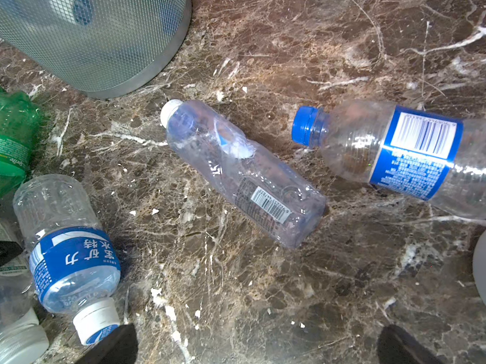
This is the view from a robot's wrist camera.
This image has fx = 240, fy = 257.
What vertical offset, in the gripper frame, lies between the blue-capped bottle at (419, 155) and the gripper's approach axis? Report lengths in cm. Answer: up by 4.1 centimeters
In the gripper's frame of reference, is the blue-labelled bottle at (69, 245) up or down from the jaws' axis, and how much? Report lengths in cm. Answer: down by 4.1 centimeters
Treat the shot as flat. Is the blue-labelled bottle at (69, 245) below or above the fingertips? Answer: above
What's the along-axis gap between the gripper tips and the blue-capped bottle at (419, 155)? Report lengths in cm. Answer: roughly 9.1 centimeters
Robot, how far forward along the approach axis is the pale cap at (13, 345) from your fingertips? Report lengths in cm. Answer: roughly 8.1 centimeters
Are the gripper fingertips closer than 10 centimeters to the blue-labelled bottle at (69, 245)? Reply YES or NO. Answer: NO
